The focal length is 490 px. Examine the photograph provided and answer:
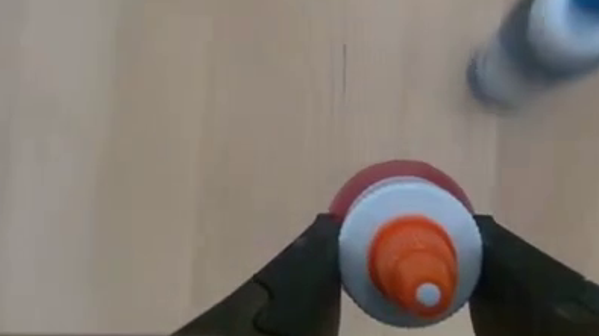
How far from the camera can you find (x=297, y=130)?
23.4cm

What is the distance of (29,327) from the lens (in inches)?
9.85

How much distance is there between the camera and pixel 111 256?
24.6 centimetres

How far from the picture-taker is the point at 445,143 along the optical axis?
0.22 meters

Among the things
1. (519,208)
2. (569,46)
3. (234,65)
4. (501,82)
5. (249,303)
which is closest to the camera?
(249,303)

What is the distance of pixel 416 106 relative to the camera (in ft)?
0.74

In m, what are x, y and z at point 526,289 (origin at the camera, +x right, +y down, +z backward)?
(0.034, 0.018, -0.071)

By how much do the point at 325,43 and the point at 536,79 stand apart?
10.4cm

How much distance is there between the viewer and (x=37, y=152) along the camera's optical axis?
253mm

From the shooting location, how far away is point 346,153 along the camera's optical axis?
230 mm

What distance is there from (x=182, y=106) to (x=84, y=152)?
0.175 feet

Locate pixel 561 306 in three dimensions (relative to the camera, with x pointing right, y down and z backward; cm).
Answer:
(3.6, 1.9, -6.4)

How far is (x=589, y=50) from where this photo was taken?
5.29 inches

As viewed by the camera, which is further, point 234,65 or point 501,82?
point 234,65

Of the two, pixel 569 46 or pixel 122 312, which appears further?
pixel 122 312

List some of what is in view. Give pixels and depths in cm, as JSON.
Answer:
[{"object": "red bottle", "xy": [408, 248], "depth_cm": 8.0}]

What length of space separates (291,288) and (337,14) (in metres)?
0.18
